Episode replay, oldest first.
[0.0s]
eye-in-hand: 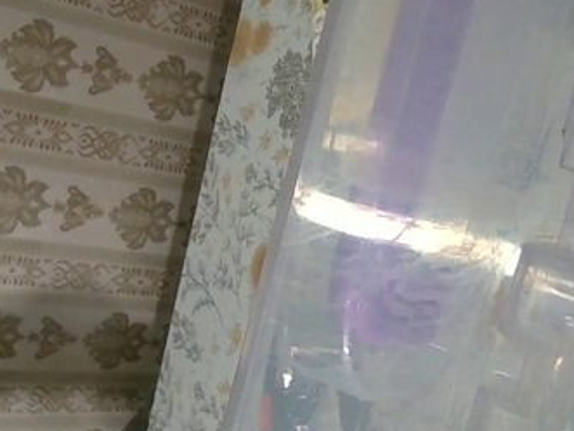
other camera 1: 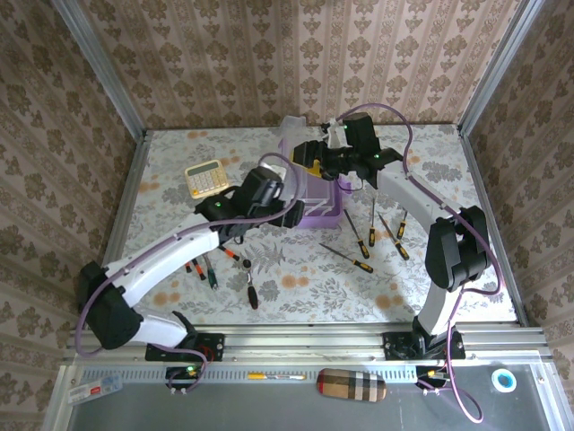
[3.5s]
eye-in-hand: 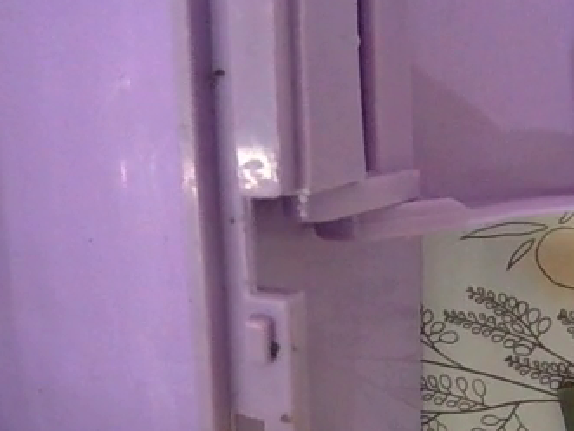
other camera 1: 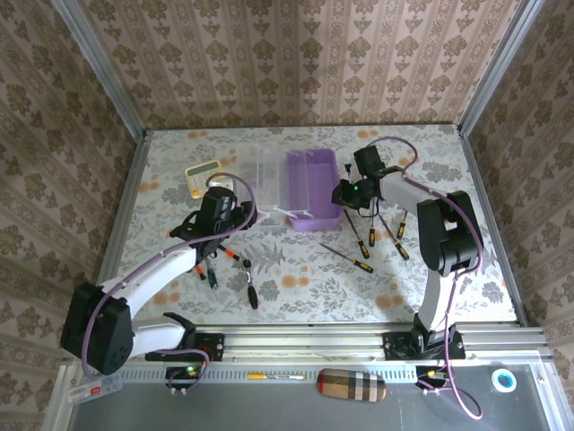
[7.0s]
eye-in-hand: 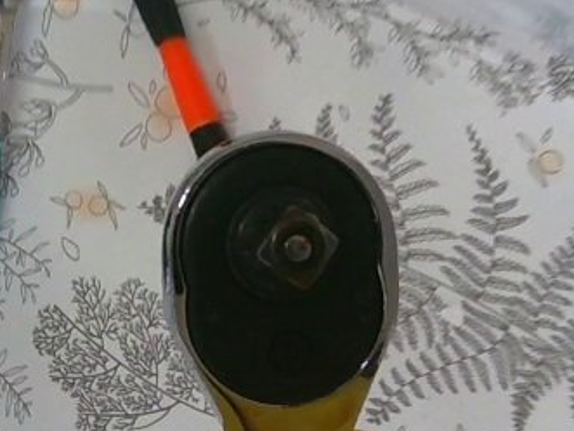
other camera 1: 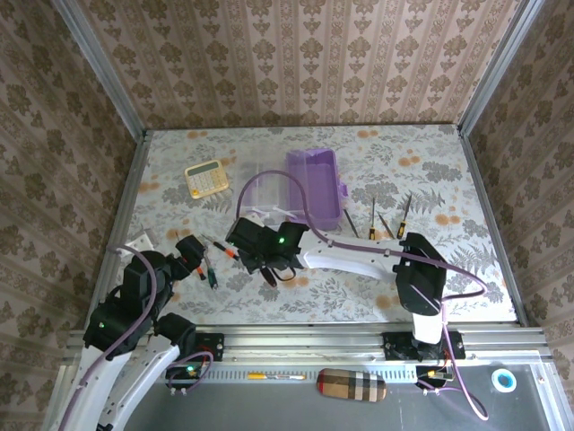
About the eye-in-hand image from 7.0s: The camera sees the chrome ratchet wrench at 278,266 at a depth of 8 cm.
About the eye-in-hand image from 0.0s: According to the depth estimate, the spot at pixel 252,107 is 59 cm from the camera.
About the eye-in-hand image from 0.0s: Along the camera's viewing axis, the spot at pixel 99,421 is 76 cm out.
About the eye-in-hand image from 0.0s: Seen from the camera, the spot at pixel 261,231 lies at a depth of 55 cm.
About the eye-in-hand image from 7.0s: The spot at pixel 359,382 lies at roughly 8 cm from the camera.
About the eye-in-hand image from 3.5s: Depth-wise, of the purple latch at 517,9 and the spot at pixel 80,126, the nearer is the purple latch at 517,9.
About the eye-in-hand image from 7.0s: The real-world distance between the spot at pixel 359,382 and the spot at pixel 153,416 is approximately 16 cm.
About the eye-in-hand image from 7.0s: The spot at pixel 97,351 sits 22 cm from the camera.
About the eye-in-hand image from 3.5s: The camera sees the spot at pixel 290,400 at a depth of 7 cm.
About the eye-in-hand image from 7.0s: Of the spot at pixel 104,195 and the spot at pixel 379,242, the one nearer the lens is the spot at pixel 379,242.
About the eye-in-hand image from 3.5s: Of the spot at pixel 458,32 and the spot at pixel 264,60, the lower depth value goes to the spot at pixel 264,60.
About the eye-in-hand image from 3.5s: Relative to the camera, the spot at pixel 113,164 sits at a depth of 15 cm.
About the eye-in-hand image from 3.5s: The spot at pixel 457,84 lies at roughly 11 cm from the camera.
